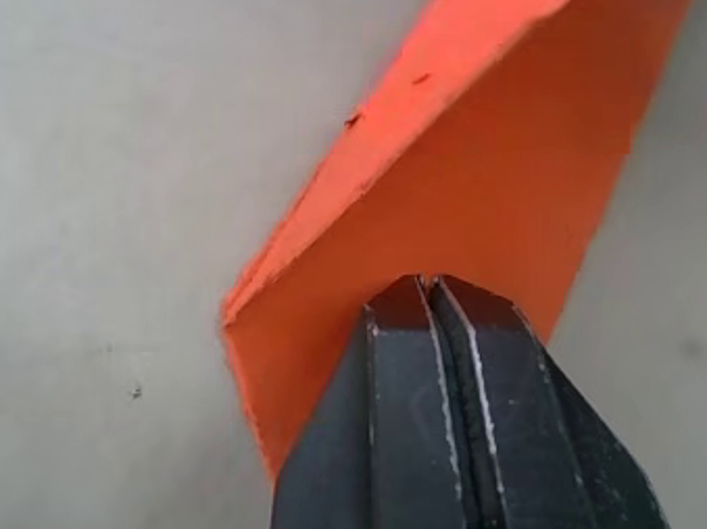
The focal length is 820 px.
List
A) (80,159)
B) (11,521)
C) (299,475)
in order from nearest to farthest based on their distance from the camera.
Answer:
(299,475), (11,521), (80,159)

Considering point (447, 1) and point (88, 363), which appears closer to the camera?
point (88, 363)

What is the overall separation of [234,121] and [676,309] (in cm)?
6.9

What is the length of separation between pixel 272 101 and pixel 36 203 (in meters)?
0.038

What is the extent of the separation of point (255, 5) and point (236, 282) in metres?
0.056

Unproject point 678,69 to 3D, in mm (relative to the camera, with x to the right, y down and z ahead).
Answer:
(55, -33, 138)

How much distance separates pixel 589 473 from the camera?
0.064 m

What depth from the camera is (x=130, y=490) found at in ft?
0.305

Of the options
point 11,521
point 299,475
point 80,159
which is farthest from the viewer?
point 80,159

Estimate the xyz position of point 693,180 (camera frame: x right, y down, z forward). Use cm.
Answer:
(5.3, -1.3, 12.7)

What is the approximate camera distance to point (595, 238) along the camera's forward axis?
11.7 centimetres

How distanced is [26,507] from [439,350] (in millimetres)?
50

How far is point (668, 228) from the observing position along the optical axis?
122mm

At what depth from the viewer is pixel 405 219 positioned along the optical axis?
0.108m

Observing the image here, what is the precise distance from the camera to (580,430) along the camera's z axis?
0.221 ft

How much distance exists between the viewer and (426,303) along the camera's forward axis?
3.40 inches

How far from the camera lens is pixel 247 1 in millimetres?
139

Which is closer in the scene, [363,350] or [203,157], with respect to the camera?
[363,350]

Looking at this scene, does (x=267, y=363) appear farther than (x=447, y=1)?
No

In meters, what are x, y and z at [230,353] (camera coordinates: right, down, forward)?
(-0.015, 0.010, 0.098)

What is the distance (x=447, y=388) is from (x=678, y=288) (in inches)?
2.39

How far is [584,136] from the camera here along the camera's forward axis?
12.4 centimetres

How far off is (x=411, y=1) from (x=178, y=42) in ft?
0.134
